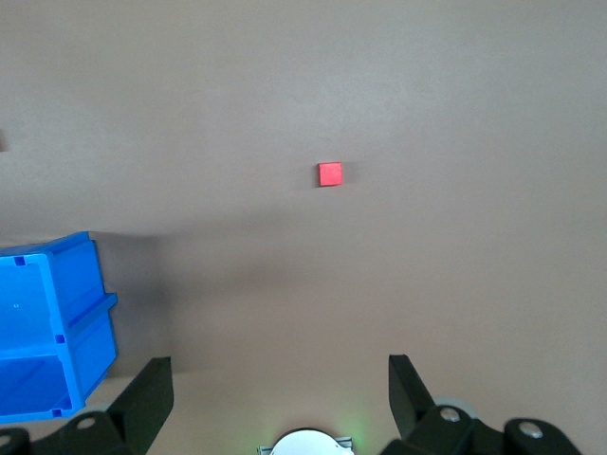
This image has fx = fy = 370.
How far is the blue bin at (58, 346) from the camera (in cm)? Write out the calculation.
Physical span ~ 25.6 cm
Edge pixels: (58, 240), (58, 416)
Span in pixels = 416 - 240 = 176 px
Depth = focal length * physical span / span in pixels = 370 * 25.6 / 176 = 53.8 cm
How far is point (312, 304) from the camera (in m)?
0.661
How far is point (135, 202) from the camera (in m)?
0.616
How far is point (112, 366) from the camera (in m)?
0.677
